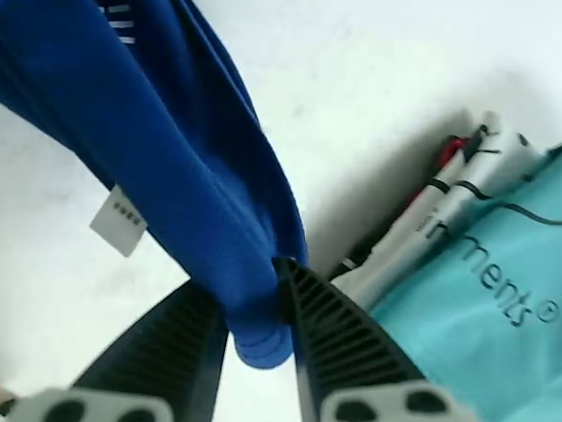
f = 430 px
Operator: Checking: how far is the pale cloth at pixel (468, 186) from my camera right now?
A) 133 mm
B) 229 mm
Robot: B
Operator: How far does the spot at (168, 308) lie from the point of view of this shot?
A) 51 mm
B) 108 mm
Robot: B
Operator: What depth does the camera see the spot at (245, 275) at?
A) 57 mm
B) 120 mm
Robot: B
